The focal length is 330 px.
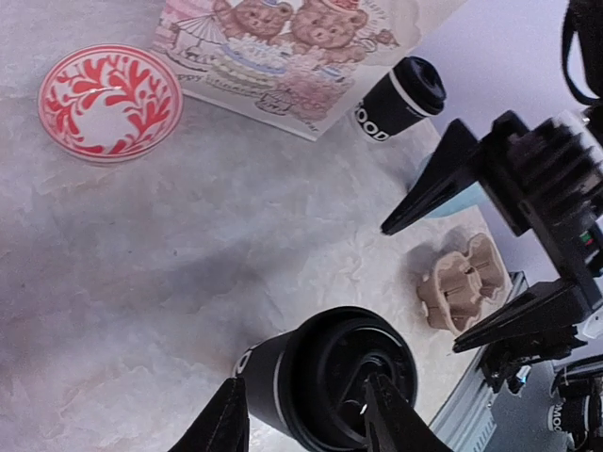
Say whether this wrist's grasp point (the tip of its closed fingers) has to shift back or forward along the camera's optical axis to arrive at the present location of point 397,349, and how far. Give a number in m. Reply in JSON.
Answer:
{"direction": "forward", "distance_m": 0.078}

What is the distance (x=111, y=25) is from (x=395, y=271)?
44.4cm

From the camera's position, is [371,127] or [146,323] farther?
[371,127]

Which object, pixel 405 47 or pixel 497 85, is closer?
pixel 405 47

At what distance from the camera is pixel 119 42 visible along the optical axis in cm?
28.7

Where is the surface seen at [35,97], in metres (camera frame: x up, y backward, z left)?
(0.118, -0.219, 0.244)

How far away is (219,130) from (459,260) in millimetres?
333

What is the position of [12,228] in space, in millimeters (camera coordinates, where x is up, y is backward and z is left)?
(-1, -183, 217)

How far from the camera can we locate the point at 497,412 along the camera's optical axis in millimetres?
406

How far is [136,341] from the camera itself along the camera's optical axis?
21.1 cm

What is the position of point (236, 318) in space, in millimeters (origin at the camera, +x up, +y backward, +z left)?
(-75, -261, 53)

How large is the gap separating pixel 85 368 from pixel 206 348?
95 mm

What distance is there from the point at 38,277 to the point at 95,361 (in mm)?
73

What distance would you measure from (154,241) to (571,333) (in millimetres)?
541

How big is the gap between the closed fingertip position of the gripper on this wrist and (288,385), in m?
0.06

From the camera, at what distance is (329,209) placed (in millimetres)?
361

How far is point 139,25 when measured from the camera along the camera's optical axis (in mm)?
309

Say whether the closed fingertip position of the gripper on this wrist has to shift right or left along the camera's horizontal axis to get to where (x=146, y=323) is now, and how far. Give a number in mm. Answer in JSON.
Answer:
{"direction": "left", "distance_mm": 116}

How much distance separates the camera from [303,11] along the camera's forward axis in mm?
227

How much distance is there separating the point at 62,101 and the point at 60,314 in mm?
164

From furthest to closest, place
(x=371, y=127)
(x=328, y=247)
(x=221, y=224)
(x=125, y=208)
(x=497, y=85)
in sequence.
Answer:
(x=497, y=85), (x=371, y=127), (x=328, y=247), (x=221, y=224), (x=125, y=208)

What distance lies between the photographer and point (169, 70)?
24.1 centimetres

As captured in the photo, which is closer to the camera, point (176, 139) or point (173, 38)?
point (173, 38)

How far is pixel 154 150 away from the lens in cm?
27.2

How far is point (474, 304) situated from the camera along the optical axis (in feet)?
1.32

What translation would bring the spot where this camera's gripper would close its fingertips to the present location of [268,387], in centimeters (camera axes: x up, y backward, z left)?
(-3.3, -6.4, 1.9)

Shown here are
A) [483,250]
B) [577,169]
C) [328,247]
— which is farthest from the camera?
[483,250]
